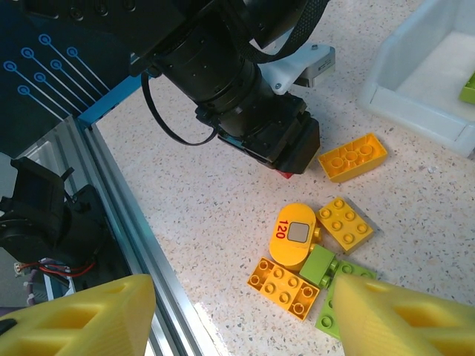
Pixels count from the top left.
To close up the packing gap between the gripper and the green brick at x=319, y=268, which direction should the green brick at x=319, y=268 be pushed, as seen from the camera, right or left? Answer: left
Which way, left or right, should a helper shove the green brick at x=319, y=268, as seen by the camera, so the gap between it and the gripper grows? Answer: right
